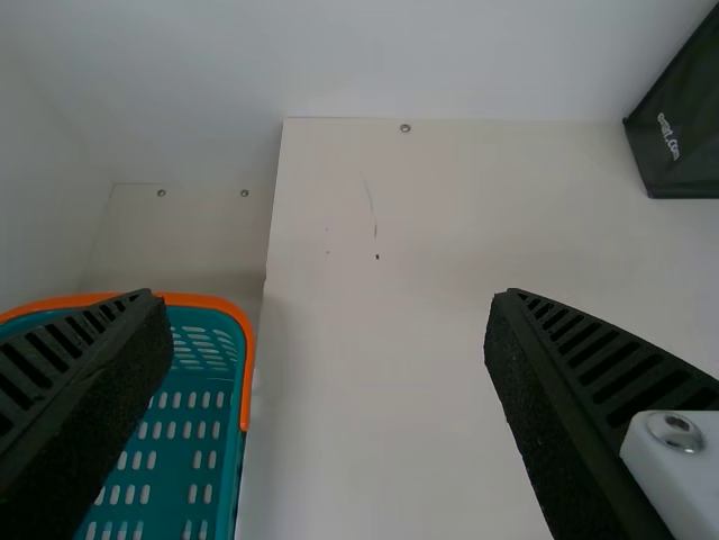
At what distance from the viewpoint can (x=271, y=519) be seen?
1.251ft

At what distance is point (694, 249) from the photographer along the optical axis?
0.52m

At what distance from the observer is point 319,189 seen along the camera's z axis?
0.55m

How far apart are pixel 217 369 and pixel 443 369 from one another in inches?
10.96

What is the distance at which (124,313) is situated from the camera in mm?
99

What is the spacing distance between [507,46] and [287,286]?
0.38 m

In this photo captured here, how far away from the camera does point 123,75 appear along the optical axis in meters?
0.55

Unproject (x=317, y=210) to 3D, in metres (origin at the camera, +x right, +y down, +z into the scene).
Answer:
(-0.052, -0.064, 0.537)

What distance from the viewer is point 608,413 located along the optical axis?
7.3 centimetres

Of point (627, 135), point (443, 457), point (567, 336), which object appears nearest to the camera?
point (567, 336)

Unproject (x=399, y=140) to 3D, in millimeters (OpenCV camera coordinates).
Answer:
(54, -166, 592)

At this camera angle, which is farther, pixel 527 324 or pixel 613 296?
pixel 613 296

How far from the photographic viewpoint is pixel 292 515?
0.38m

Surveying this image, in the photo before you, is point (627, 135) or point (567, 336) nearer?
point (567, 336)

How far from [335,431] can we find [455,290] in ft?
0.65

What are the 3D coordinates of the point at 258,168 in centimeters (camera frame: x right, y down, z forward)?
(-16.3, -15.4, 71.0)

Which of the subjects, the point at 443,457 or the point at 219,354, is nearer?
the point at 443,457

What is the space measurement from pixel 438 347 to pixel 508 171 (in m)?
0.26

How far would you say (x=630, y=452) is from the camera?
6.5 centimetres

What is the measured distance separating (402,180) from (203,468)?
0.42 metres

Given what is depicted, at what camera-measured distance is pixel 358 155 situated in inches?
22.78

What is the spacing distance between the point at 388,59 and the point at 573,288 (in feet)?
1.14

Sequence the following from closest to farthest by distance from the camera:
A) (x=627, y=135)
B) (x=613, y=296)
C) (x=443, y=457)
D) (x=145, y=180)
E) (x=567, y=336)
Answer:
(x=567, y=336)
(x=443, y=457)
(x=613, y=296)
(x=627, y=135)
(x=145, y=180)
